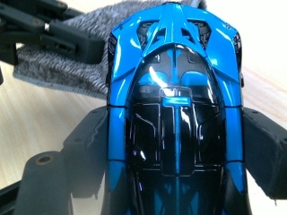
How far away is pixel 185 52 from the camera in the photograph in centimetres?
8.2

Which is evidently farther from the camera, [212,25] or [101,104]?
[101,104]

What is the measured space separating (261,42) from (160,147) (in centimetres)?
25.7

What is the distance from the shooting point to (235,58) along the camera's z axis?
0.081 meters

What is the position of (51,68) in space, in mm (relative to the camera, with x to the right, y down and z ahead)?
(-72, -31, 157)

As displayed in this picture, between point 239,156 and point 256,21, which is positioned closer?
point 239,156

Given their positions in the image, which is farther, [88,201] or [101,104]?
[101,104]

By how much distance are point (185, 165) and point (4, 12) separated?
15.0 centimetres

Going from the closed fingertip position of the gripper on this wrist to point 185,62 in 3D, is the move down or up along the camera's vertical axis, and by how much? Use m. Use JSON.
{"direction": "up", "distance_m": 0.026}

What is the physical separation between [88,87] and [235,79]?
0.117 metres

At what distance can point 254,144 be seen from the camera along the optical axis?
74mm

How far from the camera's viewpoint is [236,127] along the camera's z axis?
0.258ft

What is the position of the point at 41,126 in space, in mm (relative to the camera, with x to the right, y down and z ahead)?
(-128, 23, 253)

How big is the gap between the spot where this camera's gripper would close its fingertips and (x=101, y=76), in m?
0.074

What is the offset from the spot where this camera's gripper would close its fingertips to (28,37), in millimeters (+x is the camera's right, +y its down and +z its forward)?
(-95, -55, 28)

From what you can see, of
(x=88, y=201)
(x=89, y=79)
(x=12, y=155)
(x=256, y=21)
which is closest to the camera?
(x=89, y=79)

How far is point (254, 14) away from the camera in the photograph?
0.285 m

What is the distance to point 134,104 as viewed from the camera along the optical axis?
0.266 ft

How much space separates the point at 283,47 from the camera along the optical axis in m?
0.243

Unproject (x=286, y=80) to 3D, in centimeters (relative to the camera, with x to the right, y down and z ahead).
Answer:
(16.8, -3.1, 21.7)

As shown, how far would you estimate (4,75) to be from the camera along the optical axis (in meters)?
0.321

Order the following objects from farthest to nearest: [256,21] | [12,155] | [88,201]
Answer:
[256,21]
[12,155]
[88,201]

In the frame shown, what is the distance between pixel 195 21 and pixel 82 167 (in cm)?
7.8

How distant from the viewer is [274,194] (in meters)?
0.066

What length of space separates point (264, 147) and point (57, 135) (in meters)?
0.227

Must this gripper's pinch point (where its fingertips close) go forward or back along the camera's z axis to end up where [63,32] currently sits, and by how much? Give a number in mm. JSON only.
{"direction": "forward", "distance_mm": 31}

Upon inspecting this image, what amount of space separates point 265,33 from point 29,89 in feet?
1.136
